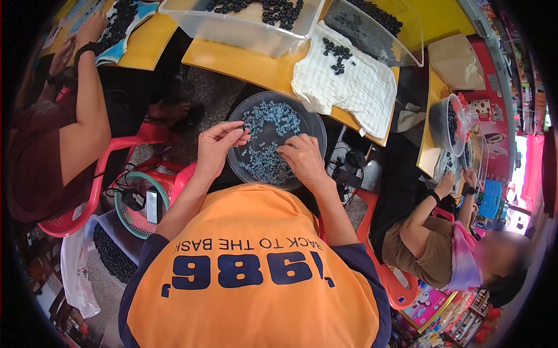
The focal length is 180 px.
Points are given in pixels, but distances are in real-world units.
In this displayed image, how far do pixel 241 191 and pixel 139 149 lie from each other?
2.583 feet

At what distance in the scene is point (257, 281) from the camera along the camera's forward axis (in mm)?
181

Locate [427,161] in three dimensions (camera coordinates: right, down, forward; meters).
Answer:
(0.522, -0.036, 0.489)

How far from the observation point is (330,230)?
39.9 cm

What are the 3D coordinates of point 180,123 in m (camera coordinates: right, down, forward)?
(-0.496, -0.236, 0.747)

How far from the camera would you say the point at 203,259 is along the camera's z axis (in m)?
0.197

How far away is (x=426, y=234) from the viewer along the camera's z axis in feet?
1.418

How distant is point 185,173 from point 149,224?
39.7 centimetres

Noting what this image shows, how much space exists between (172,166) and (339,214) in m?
0.815

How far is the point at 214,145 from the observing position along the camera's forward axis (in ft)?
1.025

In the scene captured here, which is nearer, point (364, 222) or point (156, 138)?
point (156, 138)

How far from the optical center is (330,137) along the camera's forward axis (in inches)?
29.34

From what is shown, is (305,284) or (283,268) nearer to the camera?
(305,284)

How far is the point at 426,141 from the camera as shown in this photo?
48.0 centimetres

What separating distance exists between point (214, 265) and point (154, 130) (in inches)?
26.87

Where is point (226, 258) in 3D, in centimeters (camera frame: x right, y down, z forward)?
(-7.4, 11.2, 20.6)

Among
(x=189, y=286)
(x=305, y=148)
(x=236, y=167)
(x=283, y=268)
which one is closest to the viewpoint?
(x=189, y=286)

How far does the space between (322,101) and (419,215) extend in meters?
0.545

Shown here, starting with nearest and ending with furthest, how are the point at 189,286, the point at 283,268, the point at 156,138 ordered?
the point at 189,286
the point at 283,268
the point at 156,138

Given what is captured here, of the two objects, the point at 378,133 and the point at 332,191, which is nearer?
the point at 332,191

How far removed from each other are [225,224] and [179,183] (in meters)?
0.186

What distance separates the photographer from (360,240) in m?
0.761

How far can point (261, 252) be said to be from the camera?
0.224 m
